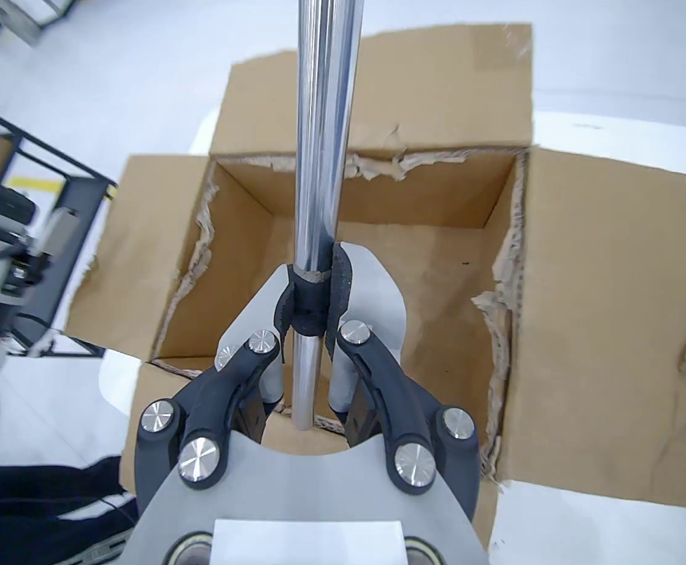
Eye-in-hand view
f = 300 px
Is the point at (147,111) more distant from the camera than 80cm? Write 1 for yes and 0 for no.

1

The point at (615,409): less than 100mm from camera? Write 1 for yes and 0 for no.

0

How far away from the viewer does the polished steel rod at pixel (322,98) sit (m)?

Approximately 0.087m

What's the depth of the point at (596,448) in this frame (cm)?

Approximately 18.5cm

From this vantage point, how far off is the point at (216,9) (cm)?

Approximately 168.4cm

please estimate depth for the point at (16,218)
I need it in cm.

Approximately 29.4cm

